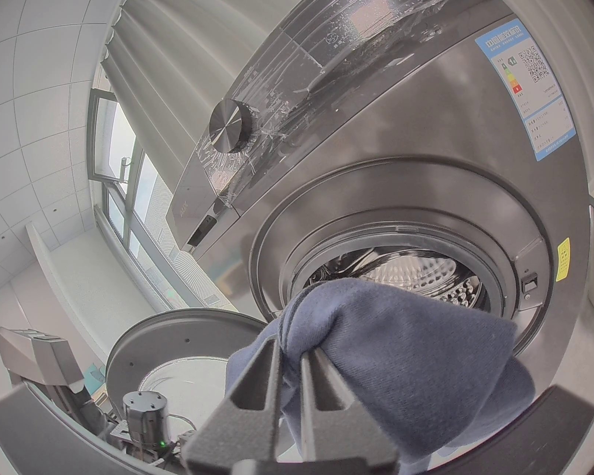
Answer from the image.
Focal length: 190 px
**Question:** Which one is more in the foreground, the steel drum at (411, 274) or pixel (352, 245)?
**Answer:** pixel (352, 245)

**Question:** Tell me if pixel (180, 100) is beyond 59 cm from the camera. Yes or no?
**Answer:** yes

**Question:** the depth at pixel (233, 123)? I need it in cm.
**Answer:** 16.9 cm

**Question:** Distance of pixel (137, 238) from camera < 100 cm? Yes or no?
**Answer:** no

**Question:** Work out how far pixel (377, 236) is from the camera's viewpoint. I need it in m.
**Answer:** 0.190 m

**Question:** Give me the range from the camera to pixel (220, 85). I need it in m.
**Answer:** 0.647 m

